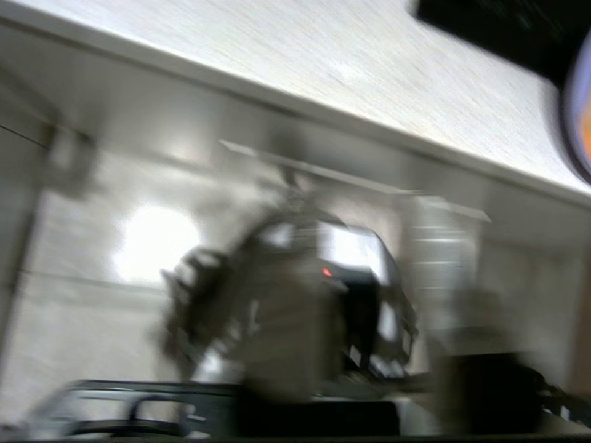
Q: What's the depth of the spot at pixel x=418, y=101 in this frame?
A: The camera is 35.2 centimeters from the spot at pixel x=418, y=101.
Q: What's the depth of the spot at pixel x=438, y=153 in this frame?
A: The camera is 36.9 centimeters from the spot at pixel x=438, y=153.
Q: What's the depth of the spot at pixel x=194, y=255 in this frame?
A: The camera is 98.6 centimeters from the spot at pixel x=194, y=255.
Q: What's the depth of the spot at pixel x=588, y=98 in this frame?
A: The camera is 38.2 centimeters from the spot at pixel x=588, y=98.
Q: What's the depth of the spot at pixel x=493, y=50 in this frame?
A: The camera is 36.9 centimeters from the spot at pixel x=493, y=50.
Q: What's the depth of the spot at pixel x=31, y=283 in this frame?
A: The camera is 93.7 centimeters from the spot at pixel x=31, y=283.
